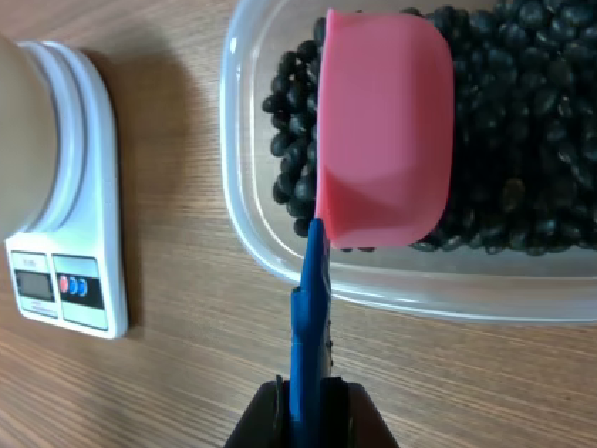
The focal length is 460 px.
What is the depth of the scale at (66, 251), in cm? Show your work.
True size ≈ 21.5 cm
Edge pixels: (51, 42), (69, 329)
Apparent size = √((69 - 51)² + (329 - 42)²) = 288 px
Depth = focal length · true size / apparent size = 460 · 21.5 / 288 = 34.3 cm
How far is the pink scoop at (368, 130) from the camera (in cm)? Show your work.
True size ≈ 3.8 cm
Edge pixels: (318, 128), (452, 134)
Apparent size = √((452 - 318)² + (134 - 128)²) = 134 px
Depth = focal length · true size / apparent size = 460 · 3.8 / 134 = 13.0 cm
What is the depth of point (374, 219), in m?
0.129
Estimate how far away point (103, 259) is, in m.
0.319
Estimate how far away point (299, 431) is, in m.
0.074
